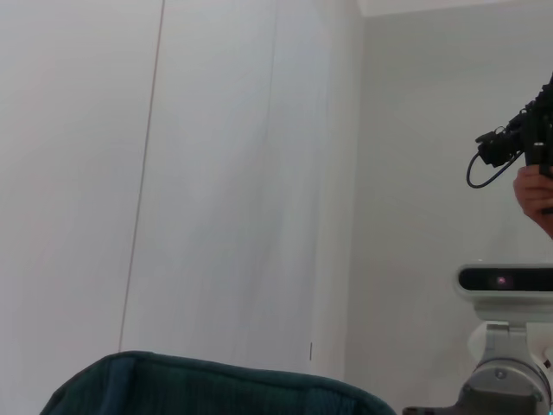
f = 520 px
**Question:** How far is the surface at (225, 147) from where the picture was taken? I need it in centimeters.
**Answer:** ~87.5 cm

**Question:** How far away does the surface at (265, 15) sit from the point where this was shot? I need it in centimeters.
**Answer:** ~102.1 cm

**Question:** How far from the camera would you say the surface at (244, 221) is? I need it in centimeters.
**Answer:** ~94.5 cm

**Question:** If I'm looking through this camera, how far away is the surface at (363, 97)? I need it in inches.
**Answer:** ~69.1 in

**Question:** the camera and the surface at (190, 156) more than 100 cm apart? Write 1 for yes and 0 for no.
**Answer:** 0

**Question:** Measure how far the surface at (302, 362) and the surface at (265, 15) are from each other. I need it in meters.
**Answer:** ~0.781 m

